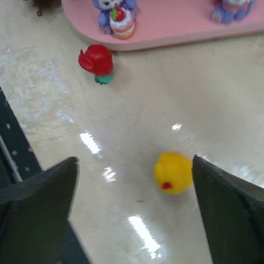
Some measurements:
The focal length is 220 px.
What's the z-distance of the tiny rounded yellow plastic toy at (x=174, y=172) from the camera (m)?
Its depth is about 0.182 m.

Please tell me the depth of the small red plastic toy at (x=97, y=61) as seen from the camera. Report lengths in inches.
About 9.0 in from the camera.

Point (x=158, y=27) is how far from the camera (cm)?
About 24.2 cm from the camera.

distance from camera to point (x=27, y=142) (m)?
Close to 0.281 m.

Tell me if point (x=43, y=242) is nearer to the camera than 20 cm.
Yes.

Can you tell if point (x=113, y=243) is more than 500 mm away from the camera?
No.

